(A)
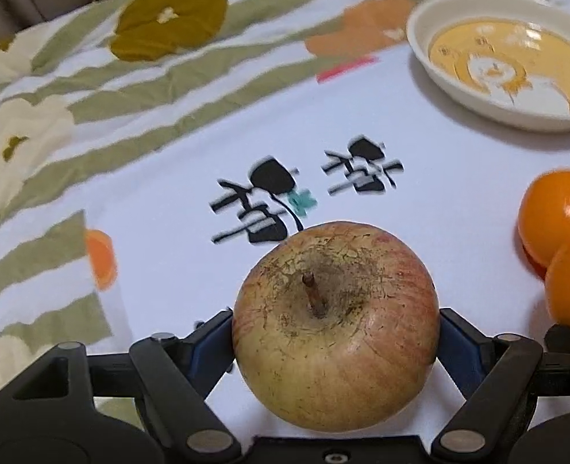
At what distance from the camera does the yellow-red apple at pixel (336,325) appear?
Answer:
About 117 mm.
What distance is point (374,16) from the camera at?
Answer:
About 701 mm.
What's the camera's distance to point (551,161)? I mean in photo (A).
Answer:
About 256 mm.
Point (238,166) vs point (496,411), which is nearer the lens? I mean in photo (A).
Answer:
Point (496,411).
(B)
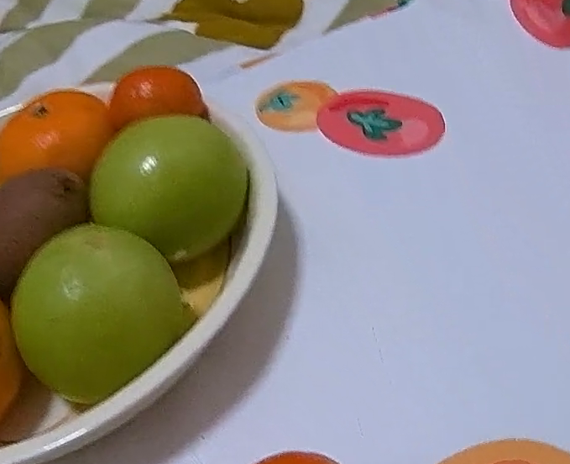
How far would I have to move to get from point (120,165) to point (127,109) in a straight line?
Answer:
About 44 mm.
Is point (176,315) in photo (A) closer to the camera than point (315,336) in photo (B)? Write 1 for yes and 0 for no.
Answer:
0
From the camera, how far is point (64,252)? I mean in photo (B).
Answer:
About 176 mm.
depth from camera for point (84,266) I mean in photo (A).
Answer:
About 531 mm.
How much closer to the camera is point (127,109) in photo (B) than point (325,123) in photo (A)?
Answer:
73 mm.
